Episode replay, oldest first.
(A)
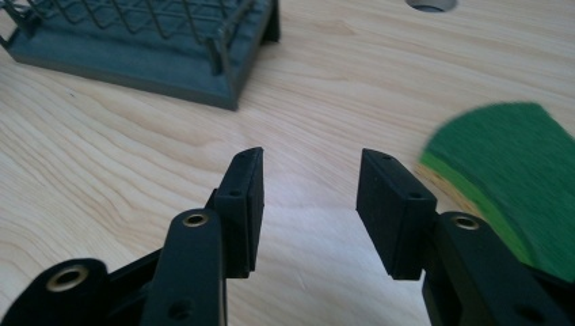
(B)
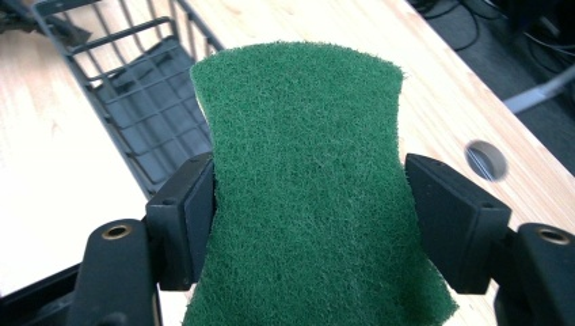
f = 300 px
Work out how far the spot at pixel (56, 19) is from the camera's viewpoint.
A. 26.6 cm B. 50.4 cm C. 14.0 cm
A. 26.6 cm
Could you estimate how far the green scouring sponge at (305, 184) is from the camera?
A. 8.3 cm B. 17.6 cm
A. 8.3 cm
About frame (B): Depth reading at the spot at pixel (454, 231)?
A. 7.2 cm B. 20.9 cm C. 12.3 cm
A. 7.2 cm
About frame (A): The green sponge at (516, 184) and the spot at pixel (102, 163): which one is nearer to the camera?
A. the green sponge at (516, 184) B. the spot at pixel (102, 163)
A. the green sponge at (516, 184)
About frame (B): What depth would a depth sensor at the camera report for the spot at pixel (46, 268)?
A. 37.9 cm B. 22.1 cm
B. 22.1 cm
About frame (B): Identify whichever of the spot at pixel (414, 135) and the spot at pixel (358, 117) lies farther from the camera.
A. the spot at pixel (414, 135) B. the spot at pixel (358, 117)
A. the spot at pixel (414, 135)
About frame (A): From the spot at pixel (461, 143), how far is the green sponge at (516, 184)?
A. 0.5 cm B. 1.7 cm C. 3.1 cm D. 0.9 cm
C. 3.1 cm
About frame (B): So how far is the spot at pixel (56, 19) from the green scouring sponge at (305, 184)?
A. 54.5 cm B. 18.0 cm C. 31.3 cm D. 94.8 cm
C. 31.3 cm
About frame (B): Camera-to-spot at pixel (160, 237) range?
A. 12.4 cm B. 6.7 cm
B. 6.7 cm
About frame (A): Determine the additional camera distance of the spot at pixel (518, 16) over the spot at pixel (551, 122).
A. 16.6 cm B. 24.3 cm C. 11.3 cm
C. 11.3 cm
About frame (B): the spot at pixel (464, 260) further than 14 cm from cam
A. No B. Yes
A. No
